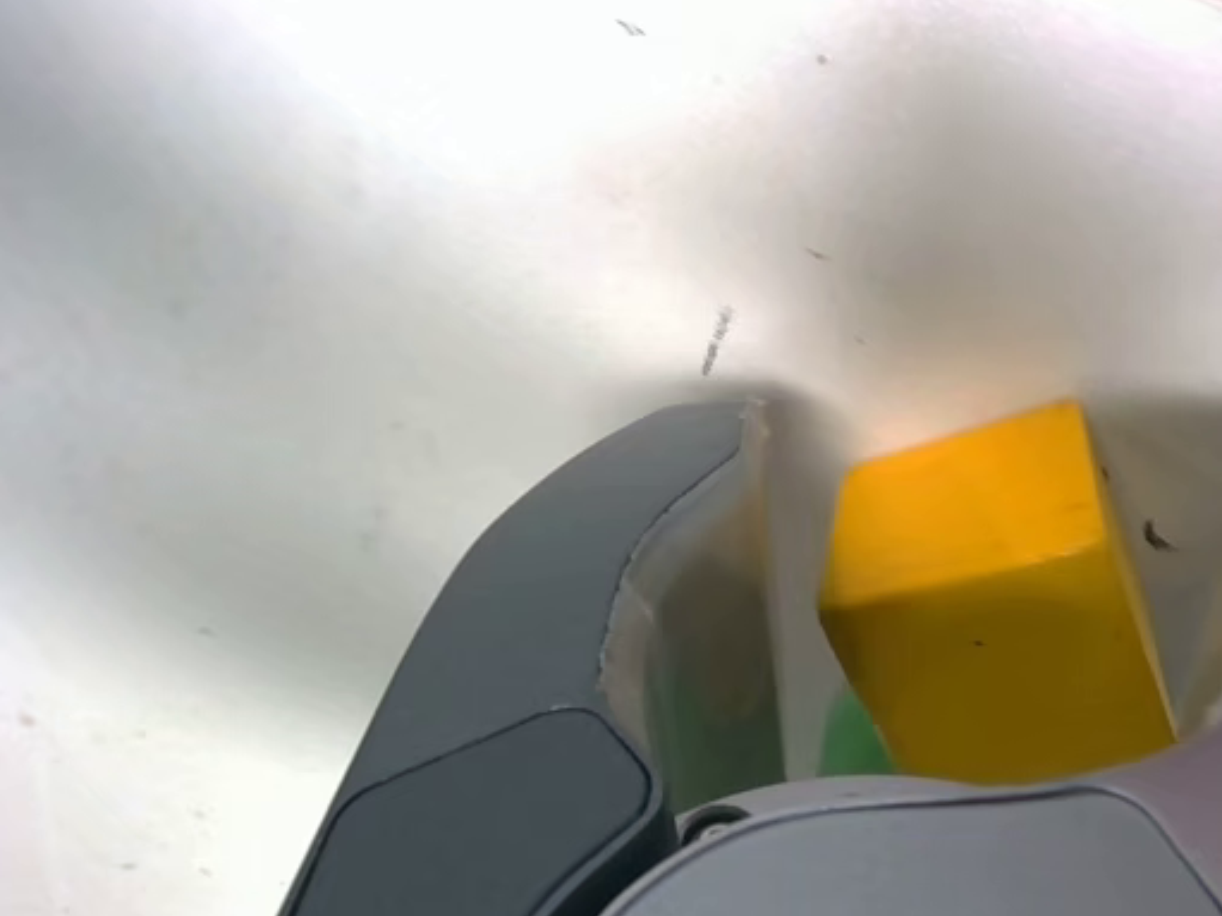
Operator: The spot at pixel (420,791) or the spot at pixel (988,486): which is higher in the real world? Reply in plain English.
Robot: Of the spot at pixel (420,791) and the spot at pixel (988,486), the spot at pixel (420,791) is higher.
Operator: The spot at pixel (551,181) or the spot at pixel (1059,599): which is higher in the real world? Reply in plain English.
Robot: Of the spot at pixel (551,181) and the spot at pixel (1059,599), the spot at pixel (1059,599) is higher.
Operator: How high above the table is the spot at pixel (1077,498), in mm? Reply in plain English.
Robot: The spot at pixel (1077,498) is 26 millimetres above the table.
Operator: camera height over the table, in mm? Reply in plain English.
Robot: The camera is 139 millimetres above the table.
